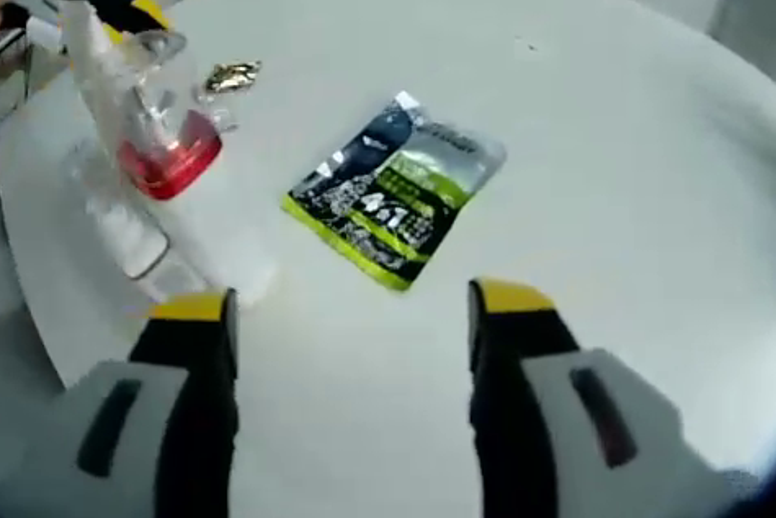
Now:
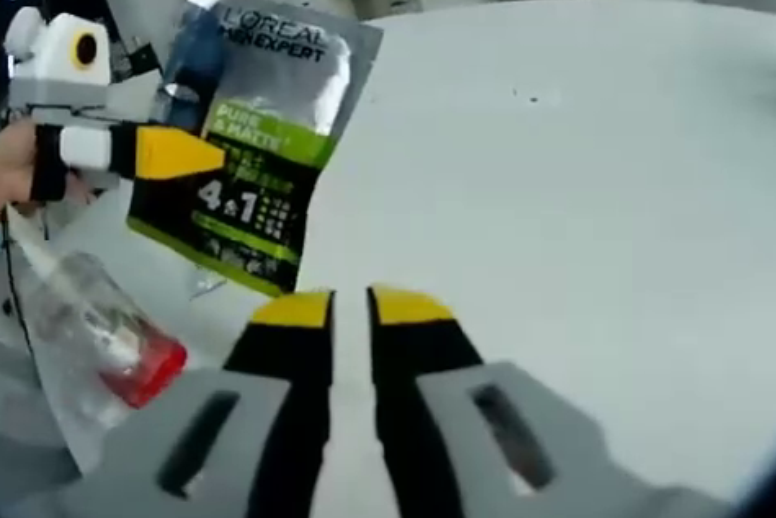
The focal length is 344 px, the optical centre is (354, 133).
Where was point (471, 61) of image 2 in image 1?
[483, 2]
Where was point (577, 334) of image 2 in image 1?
[539, 244]
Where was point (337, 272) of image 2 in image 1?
[334, 142]
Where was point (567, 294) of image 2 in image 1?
[535, 209]
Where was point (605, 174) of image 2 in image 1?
[583, 128]
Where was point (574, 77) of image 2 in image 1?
[573, 45]
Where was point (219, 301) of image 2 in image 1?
hidden
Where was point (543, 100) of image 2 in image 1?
[542, 53]
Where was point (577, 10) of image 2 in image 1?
out of view
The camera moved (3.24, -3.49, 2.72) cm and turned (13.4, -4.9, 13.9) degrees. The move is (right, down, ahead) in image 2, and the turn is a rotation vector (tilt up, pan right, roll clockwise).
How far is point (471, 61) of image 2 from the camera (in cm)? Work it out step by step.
In image 1: (483, 2)
Lens distortion: too large to triangulate
Estimated depth ≈ 54.3 cm
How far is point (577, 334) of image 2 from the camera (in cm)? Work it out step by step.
In image 1: (539, 244)
Lens distortion: too large to triangulate
Estimated depth ≈ 15.0 cm
